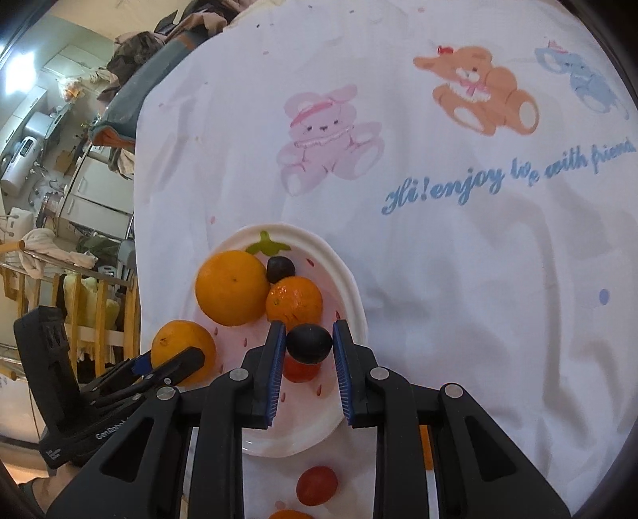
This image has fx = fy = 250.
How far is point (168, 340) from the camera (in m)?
0.171
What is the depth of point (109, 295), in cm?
146.7
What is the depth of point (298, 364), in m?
0.160
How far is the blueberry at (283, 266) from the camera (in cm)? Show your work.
True span ≈ 2.2 cm
Edge pixels: (266, 272), (293, 263)
Span in the image = sqrt((293 - 266)^2 + (272 - 263)^2) = 28 px
Depth = focal length * true span / span in the image = 250 * 2.2 / 28 = 19.6 cm
